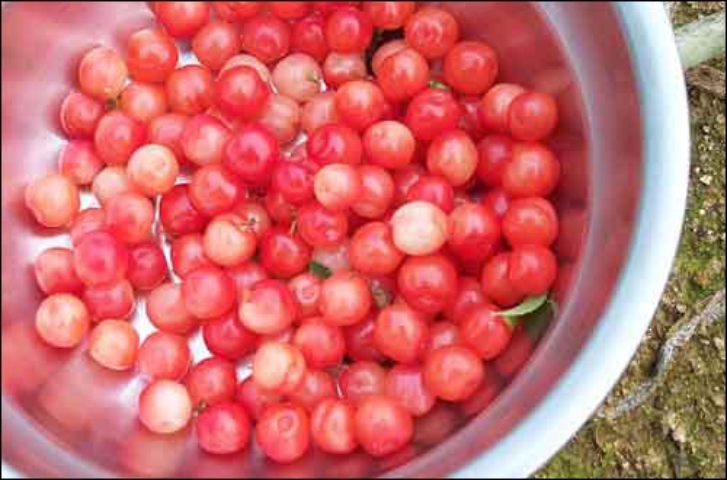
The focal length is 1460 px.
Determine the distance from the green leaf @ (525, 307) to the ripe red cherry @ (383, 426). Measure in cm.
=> 4.5
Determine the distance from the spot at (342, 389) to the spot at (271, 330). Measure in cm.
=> 2.4
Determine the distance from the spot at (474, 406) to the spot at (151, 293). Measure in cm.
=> 9.3
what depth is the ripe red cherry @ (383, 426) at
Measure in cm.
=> 34.7
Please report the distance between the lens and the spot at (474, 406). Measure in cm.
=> 35.2
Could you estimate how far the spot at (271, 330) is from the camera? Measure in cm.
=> 36.6
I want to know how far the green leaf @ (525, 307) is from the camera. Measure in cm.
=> 35.5
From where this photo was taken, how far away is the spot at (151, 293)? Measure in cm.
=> 38.6
